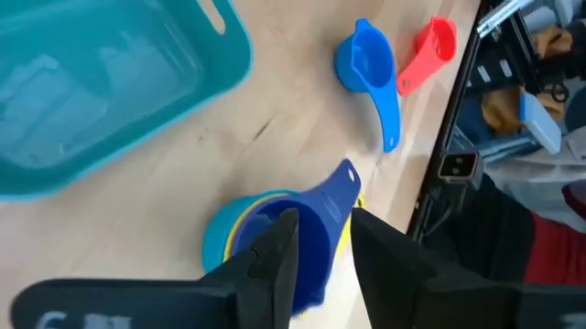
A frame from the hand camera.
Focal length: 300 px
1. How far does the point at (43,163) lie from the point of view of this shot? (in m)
0.164 m.
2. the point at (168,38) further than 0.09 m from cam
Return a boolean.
True
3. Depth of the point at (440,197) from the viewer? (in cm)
39.6 cm.
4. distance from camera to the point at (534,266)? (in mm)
583 mm.
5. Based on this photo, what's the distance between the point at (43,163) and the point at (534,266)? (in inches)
30.3 in.
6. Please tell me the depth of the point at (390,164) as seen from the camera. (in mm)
368 mm.
